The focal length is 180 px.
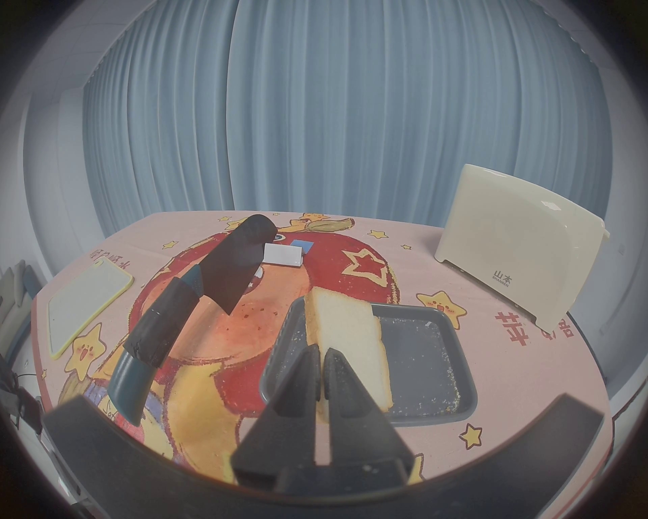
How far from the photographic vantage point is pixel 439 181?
773 millimetres

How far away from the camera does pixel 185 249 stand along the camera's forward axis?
0.279m

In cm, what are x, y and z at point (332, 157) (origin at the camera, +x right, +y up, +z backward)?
(4.3, 50.2, -78.9)

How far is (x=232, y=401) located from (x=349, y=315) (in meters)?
0.105

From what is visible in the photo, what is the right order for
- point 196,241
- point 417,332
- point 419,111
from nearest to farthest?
point 417,332 < point 196,241 < point 419,111

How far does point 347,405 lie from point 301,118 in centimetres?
98.5

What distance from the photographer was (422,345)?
0.437 ft

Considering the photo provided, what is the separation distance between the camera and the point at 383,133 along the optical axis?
0.674m

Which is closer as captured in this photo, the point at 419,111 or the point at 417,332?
the point at 417,332

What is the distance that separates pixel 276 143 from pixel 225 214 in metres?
0.603

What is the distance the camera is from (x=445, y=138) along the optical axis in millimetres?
650

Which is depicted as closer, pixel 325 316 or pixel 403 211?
pixel 325 316

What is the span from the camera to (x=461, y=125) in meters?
0.572

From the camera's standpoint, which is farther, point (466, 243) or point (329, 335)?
point (466, 243)

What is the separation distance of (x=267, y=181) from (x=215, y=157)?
36.2 centimetres

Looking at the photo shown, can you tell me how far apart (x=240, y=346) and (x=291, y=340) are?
0.150ft

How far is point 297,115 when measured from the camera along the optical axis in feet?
2.319

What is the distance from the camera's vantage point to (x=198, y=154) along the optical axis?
33.41 inches

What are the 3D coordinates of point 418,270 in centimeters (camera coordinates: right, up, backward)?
(14.0, -1.5, -24.0)

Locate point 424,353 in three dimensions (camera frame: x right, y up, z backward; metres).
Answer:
(0.085, -0.080, -0.126)

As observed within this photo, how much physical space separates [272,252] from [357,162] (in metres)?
0.749

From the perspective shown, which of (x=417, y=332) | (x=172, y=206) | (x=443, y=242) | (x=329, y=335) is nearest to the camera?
(x=329, y=335)

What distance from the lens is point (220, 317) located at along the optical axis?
160 millimetres
